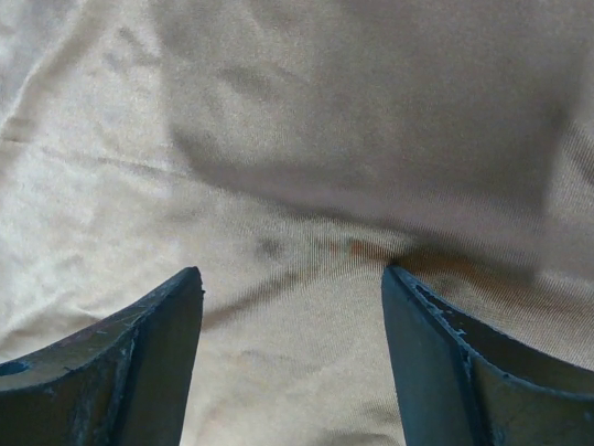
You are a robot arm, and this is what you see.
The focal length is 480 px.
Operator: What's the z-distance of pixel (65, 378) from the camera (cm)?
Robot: about 7 centimeters
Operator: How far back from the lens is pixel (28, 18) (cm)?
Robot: about 16 centimeters
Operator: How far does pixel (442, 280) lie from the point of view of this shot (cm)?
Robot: about 14 centimeters
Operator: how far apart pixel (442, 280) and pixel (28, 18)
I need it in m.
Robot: about 0.17 meters
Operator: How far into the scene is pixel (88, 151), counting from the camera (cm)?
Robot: about 18 centimeters
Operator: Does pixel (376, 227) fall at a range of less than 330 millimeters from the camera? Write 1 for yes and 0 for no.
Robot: 1
